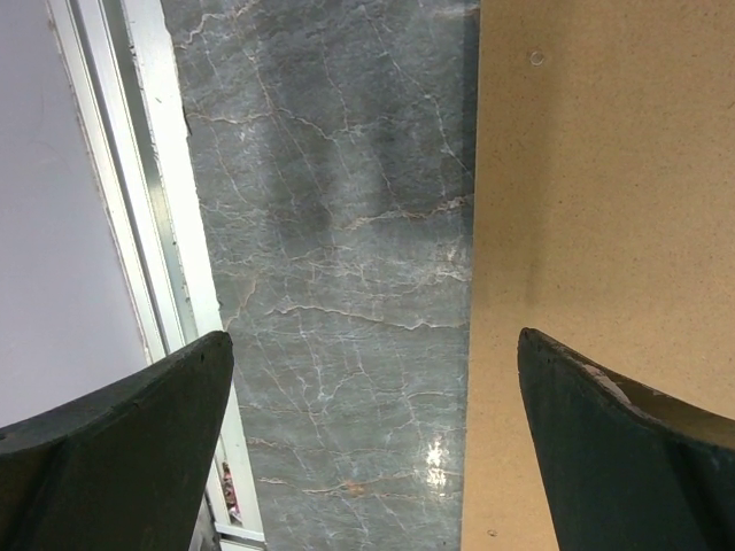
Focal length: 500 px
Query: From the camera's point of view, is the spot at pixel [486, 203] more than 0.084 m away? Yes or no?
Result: yes
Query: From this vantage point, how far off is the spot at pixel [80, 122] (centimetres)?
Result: 23.2 cm
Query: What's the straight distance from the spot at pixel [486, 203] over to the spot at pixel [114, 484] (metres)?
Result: 0.117 m
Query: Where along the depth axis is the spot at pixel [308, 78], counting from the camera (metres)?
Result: 0.148 m
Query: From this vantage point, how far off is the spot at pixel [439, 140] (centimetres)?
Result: 14.6 cm
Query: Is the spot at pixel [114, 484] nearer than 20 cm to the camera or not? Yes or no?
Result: yes
